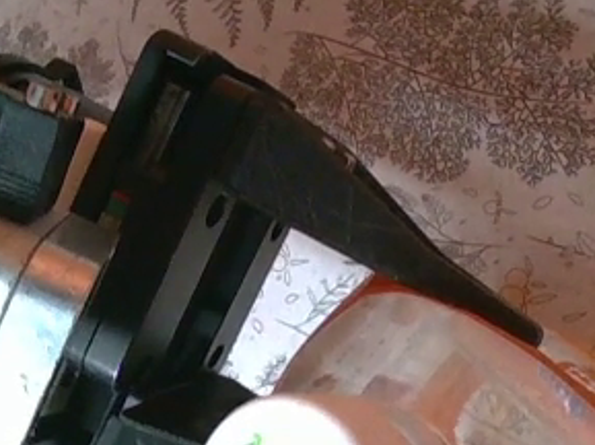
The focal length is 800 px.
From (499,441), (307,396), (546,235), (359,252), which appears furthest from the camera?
(546,235)

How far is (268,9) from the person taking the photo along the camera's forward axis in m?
0.391

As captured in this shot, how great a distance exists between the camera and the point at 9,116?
11.4 centimetres

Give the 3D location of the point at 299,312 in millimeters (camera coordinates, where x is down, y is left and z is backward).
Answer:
(39, -1, -345)

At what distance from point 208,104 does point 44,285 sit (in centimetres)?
6.7

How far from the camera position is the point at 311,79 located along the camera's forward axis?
1.210 feet

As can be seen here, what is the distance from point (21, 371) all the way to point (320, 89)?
0.271 metres

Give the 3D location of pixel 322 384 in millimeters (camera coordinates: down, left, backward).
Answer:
(33, -5, -162)

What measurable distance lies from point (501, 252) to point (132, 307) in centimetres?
17.6

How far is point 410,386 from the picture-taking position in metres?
0.156

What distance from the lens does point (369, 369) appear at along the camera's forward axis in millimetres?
160

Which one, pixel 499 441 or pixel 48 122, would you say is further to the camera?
pixel 499 441

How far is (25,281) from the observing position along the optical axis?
0.109 metres

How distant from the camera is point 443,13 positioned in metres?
0.341

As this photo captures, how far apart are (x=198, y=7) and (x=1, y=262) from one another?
326 mm

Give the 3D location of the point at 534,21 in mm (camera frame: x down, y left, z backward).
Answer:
(-79, -93, -319)

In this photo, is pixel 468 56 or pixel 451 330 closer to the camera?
pixel 451 330

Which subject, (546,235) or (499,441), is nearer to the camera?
(499,441)

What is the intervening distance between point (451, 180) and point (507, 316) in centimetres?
16.0

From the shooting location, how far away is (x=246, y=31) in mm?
395

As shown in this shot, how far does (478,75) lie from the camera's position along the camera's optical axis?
0.326 m

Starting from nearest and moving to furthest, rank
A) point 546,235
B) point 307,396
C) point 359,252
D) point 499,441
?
point 307,396, point 499,441, point 359,252, point 546,235

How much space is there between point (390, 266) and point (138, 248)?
0.052 metres
